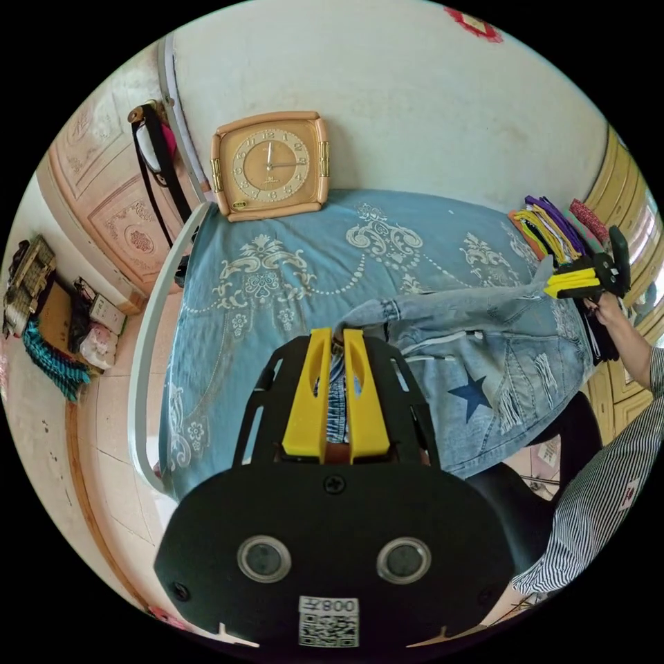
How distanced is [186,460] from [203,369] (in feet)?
0.67

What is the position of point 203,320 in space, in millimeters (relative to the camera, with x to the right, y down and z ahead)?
(-321, -40, 416)

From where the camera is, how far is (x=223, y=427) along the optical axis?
1.053 ft

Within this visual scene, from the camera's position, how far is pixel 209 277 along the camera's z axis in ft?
1.53

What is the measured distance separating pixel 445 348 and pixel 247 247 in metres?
0.59

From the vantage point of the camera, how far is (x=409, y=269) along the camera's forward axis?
499mm

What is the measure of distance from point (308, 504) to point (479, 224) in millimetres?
1050

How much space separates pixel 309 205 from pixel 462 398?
71.4 centimetres

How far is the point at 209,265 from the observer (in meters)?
0.48

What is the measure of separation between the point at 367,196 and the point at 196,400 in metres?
0.87

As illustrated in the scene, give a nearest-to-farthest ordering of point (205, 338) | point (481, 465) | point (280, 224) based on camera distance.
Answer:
1. point (481, 465)
2. point (205, 338)
3. point (280, 224)

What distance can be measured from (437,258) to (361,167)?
478 millimetres

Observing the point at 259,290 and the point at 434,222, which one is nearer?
the point at 259,290

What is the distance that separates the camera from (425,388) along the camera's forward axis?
1.140 ft

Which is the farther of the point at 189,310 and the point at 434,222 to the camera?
the point at 434,222

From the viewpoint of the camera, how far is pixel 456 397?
13.39 inches

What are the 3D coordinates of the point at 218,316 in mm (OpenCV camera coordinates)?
(-281, -50, 422)

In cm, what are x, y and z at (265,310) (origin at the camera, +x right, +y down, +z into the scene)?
(-15.7, -6.0, 43.2)

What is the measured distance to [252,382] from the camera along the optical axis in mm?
362

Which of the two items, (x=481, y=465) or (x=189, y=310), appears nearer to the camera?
(x=481, y=465)

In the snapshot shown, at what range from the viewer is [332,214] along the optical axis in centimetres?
58.9

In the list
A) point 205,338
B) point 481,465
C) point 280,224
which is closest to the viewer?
point 481,465

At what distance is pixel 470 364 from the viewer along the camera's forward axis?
36.2 centimetres
